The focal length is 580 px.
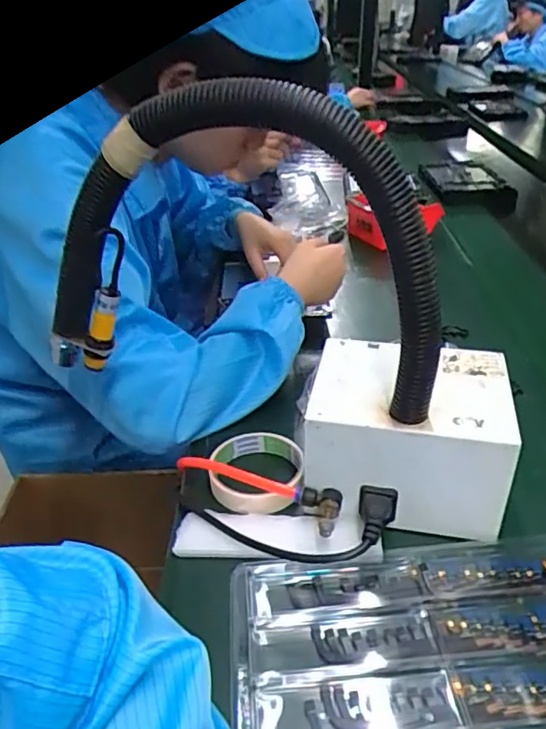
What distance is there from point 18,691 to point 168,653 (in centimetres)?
8.1

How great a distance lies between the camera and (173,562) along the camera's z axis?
1.506 feet

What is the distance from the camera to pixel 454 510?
1.478ft

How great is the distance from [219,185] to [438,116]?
139.1 centimetres

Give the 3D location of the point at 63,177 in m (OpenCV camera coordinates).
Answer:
(-0.199, -0.178, 0.550)

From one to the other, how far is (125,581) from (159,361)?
9.96 inches

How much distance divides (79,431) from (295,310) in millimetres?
352

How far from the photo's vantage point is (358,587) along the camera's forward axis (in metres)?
0.44

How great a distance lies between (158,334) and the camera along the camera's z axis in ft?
1.95

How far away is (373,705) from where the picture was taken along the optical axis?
353mm

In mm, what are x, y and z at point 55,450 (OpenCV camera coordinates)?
(-297, 118, 789)

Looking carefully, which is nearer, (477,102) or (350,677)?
(350,677)

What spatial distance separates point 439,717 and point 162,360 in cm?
36.9

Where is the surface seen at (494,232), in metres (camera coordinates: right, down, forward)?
(0.510, -0.305, 1.333)

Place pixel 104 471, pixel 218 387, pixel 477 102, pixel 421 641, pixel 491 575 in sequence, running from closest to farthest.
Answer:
pixel 421 641, pixel 491 575, pixel 218 387, pixel 104 471, pixel 477 102

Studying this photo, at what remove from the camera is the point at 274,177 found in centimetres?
136.5

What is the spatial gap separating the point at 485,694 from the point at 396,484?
0.490ft

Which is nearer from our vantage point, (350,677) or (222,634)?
(350,677)

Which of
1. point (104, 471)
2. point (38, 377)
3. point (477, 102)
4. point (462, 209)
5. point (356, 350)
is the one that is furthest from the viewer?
point (477, 102)

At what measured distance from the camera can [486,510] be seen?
1.454 ft

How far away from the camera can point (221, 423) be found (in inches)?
23.32

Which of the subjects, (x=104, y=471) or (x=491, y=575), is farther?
(x=104, y=471)

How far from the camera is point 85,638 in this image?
294 mm
